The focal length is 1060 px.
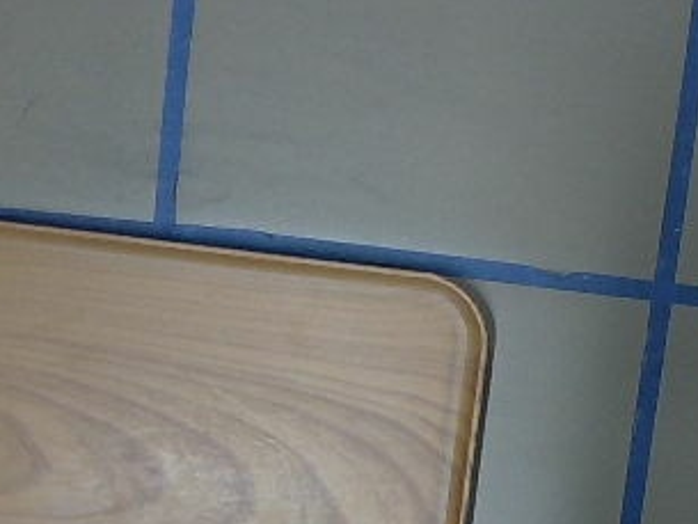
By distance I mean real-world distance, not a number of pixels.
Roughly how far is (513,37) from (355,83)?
0.257ft

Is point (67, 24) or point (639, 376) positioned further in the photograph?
point (67, 24)

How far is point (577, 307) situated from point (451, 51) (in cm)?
13.6

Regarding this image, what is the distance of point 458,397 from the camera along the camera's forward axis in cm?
51.0

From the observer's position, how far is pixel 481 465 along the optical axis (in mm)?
510

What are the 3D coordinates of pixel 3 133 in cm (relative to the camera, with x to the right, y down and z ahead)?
(-16.4, -6.1, 54.1)

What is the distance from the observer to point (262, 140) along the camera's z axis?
52.4 centimetres

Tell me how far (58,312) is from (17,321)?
0.021 m

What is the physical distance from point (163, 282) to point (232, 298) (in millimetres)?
34

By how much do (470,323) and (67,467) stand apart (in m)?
0.210

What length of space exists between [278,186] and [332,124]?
0.040 metres

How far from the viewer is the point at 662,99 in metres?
0.497

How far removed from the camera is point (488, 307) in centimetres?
50.9

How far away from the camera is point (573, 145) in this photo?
19.81 inches

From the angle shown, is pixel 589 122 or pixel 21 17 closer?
pixel 589 122

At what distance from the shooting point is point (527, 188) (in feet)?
1.661

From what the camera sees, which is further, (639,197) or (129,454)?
(129,454)

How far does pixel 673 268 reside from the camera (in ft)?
1.629

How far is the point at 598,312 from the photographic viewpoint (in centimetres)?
50.2

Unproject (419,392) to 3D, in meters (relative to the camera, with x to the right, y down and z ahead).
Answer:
(0.034, 0.063, 0.512)

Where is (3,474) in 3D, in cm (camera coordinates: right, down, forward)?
(-16.9, 10.6, 54.0)
